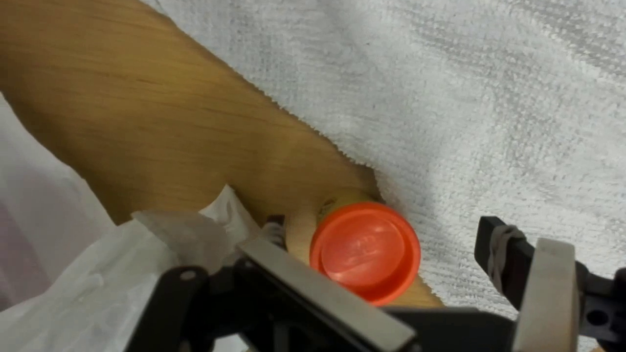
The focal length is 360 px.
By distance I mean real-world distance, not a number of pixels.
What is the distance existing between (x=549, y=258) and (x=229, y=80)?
16.3 centimetres

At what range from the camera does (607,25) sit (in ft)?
0.582

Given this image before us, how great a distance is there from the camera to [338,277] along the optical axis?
17.6 cm

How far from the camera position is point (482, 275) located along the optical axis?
0.216 meters

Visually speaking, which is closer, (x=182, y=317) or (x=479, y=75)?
(x=182, y=317)

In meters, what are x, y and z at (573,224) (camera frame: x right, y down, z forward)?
(0.150, 0.027, 0.208)

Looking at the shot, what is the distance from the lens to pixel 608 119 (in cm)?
19.3

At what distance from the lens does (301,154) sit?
0.205m

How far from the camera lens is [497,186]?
20.4 cm

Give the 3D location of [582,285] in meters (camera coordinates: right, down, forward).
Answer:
(0.080, 0.032, 0.108)

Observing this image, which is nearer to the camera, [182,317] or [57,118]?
[182,317]

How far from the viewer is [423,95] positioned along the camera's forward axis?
19.5cm

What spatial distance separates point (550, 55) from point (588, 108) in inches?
1.39

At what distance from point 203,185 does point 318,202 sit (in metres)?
0.068

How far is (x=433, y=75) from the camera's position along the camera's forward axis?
19.3 centimetres

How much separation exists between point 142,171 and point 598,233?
266mm

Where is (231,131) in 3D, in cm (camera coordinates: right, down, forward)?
(-4.6, -2.6, 20.0)

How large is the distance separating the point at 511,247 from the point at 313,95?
0.387 feet

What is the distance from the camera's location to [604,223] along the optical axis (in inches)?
8.16

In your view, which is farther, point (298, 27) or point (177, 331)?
point (298, 27)

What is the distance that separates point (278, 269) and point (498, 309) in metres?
0.180
